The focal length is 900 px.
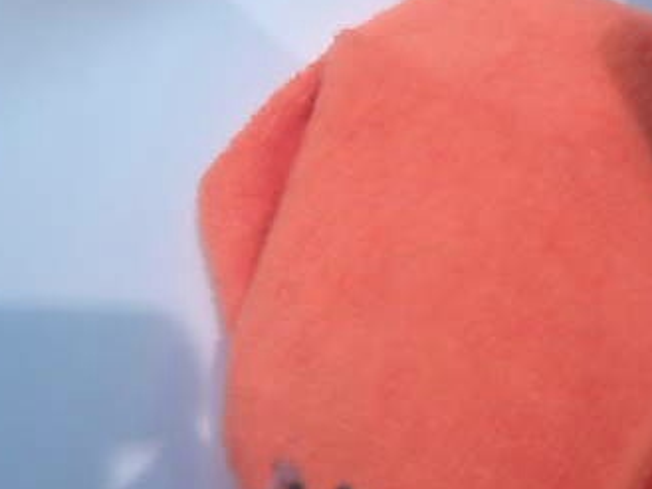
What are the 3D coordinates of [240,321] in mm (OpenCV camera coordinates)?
(-17, 16, 191)

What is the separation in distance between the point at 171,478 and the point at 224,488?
12 millimetres

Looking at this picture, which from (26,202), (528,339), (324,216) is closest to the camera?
(528,339)

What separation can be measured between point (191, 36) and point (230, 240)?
0.190 feet

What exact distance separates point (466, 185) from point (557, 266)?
2.6cm

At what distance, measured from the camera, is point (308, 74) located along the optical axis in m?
0.219

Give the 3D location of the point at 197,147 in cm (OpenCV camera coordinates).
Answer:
(-3.1, -2.4, 22.2)

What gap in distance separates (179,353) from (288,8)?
0.094 m

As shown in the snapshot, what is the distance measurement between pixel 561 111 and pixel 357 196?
1.88 inches

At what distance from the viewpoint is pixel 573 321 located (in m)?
0.171

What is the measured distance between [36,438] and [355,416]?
0.072m

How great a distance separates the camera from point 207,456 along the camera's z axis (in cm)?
20.5

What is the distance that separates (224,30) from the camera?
9.12 inches

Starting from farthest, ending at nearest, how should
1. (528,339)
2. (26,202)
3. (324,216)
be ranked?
(26,202) → (324,216) → (528,339)

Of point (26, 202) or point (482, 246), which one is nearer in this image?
point (482, 246)

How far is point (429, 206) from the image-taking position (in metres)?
0.186

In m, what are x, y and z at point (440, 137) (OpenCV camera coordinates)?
(0.025, -0.023, 0.192)

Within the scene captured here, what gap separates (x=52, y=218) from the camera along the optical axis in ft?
0.696

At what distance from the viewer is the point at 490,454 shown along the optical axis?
0.164 meters

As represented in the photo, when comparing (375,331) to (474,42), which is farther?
(474,42)

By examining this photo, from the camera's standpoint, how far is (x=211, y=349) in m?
0.211

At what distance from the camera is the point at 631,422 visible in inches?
6.39

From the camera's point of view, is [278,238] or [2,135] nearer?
[278,238]
